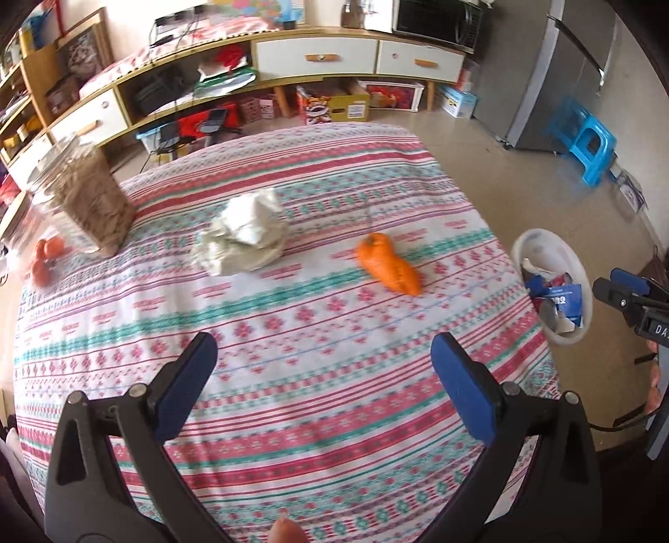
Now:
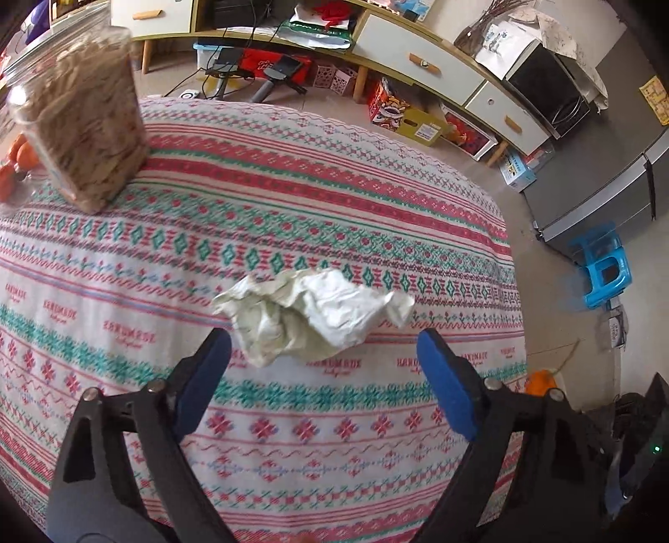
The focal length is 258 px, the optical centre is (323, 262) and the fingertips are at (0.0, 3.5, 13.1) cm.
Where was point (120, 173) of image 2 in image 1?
[121, 225]
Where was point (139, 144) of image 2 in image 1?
[127, 205]
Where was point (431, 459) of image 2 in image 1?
[407, 328]
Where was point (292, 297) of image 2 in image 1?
[222, 226]
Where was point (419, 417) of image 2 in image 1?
[370, 292]
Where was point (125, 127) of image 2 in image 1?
[115, 197]
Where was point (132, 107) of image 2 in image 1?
[115, 184]
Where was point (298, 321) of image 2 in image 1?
[239, 246]
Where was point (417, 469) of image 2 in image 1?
[394, 340]
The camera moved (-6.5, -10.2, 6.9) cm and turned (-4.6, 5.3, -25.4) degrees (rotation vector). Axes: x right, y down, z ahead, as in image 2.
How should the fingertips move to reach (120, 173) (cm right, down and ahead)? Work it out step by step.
In image 1: (121, 225)
Lens distortion: too large to triangulate
Depth by eye ≈ 14.5 cm
Right of the camera ≈ -15.8 cm
Down from the camera ≈ -6.9 cm
From the fingertips = (right, down, depth) - fingertips = (-15.8, -6.9, 14.5) - (0.0, 3.5, 13.1) = (-15.8, -10.4, 1.4) cm
Between the fingers? no
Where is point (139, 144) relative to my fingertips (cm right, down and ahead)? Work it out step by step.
In image 1: (127, 205)
Lens distortion: too large to triangulate
Depth by eye ≈ 15.2 cm
Right of the camera ≈ -14.8 cm
Down from the camera ≈ -9.6 cm
From the fingertips = (right, down, depth) - fingertips = (-14.8, -9.6, 15.2) - (0.0, 3.5, 13.1) = (-14.8, -13.1, 2.1) cm
Between the fingers? no
